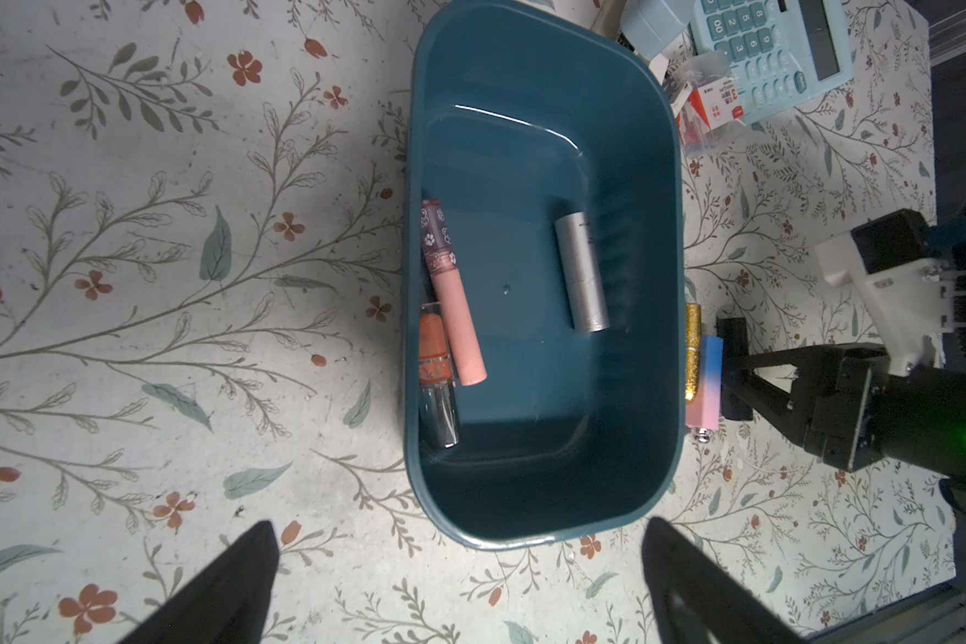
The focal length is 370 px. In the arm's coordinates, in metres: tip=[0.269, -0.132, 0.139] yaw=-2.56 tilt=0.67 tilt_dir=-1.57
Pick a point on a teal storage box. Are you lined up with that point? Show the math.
Teal storage box: pixel (542, 126)
Going straight down, the gripper lands at: (370, 441)
Gap right in the picture ≈ 0.111 m
Gap up in the picture ≈ 0.190 m
Picture right, in the arm's axes = (cos(yaw), sin(yaw)) = (cos(-2.56), sin(-2.56)) = (-0.836, -0.549)
Picture up, in the arm's axes = (-sin(yaw), cos(yaw)) = (0.549, -0.836)
Move = gap right × picture right + gap up × picture up = 0.111 × (-0.836, -0.549) + 0.190 × (0.549, -0.836) = (0.012, -0.220) m
Target = tip + move = (0.269, -0.132) + (0.012, -0.220) = (0.281, -0.352) m
Distance to move = √(0.012² + (-0.220)²) = 0.220 m
Lined up (within 0.02 m)? 0.220 ≥ 0.02, so no
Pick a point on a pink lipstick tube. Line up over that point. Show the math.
Pink lipstick tube: pixel (436, 248)
Going straight down, the gripper lands at: (370, 441)
Gap right in the picture ≈ 0.032 m
Gap up in the picture ≈ 0.101 m
Picture right, in the arm's axes = (cos(yaw), sin(yaw)) = (cos(-2.56), sin(-2.56)) = (-0.836, -0.549)
Picture up, in the arm's axes = (-sin(yaw), cos(yaw)) = (0.549, -0.836)
Move = gap right × picture right + gap up × picture up = 0.032 × (-0.836, -0.549) + 0.101 × (0.549, -0.836) = (0.029, -0.102) m
Target = tip + move = (0.269, -0.132) + (0.029, -0.102) = (0.298, -0.234) m
Distance to move = √(0.029² + (-0.102)²) = 0.106 m
Lined up already (within 0.02 m)? 0.106 ≥ 0.02, so no
